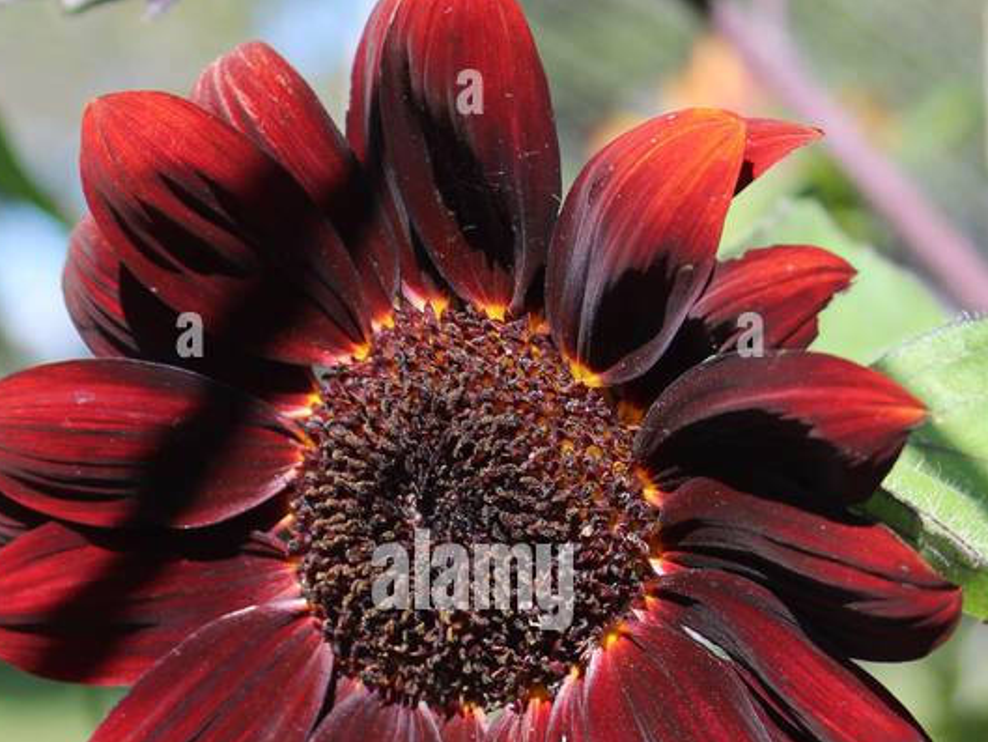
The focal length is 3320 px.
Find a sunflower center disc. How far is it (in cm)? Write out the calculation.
Position in the image: (469, 511)
Edges: (449, 313), (482, 705)
Size in pixels = sqrt((482 - 449)^2 + (705 - 313)^2) = 393 px
Physical size ≈ 4.2 cm
Distance = focal length * physical size / size in pixels = 3320 * 4.2 / 393 = 35.5 cm
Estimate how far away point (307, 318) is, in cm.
35.2
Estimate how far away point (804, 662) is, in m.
0.321
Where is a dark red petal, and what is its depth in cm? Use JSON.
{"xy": [458, 139], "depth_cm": 33.6}
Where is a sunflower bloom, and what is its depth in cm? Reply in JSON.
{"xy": [454, 535], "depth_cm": 35.2}
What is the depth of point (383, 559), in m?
0.352
